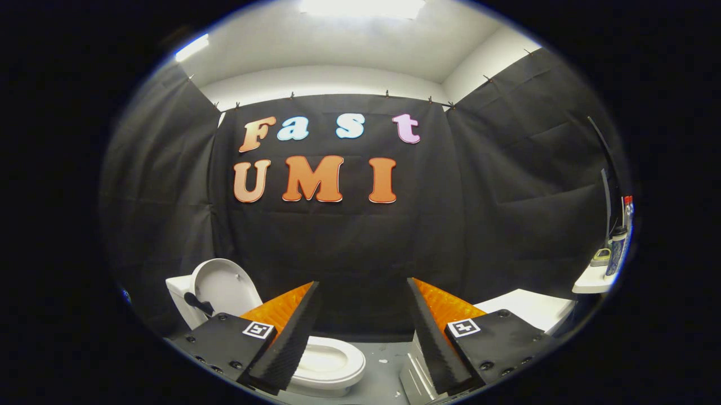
Question: Can you measure the spot at (346, 196) to the spot at (257, 242) in metres? Leave out the unit.
Answer: 0.795

Question: Which sits further from the lens, the spot at (481, 172) or the spot at (289, 129)?
Answer: spot at (289, 129)

Question: Tell me how far into the scene the spot at (346, 196) sits, measured from the camera. Use metres. Leave out the unit.
Answer: 1.211

Question: How much farther than the spot at (477, 279) is the spot at (375, 117) from the camera in metres? Leave out the unit.
Answer: 0.315

Question: How much distance lies between the spot at (481, 172) and the spot at (334, 247), point to point in metres? Leave out the unit.
Answer: 1.174

Question: From this vantage point, how far off is the spot at (334, 247) in metres? Leave out the unit.
Answer: 1.166

Question: What is the distance between the camera and the spot at (257, 242) in metres? Leave out the unit.
Answer: 1.177

